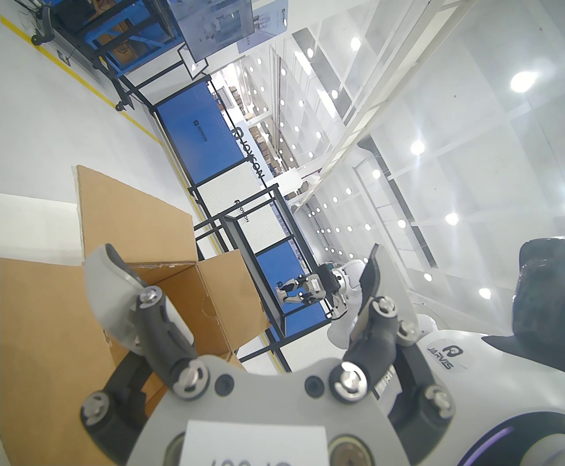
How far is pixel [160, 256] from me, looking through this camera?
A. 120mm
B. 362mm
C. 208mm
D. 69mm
B. 362mm
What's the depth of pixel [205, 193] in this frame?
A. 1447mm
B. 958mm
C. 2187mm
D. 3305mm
D. 3305mm
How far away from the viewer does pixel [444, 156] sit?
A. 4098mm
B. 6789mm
A. 4098mm
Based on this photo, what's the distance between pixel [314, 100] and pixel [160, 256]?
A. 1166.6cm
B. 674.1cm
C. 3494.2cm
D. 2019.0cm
B. 674.1cm
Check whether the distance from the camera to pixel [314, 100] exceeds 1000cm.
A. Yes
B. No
B. No
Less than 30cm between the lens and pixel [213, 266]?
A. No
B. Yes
A. No
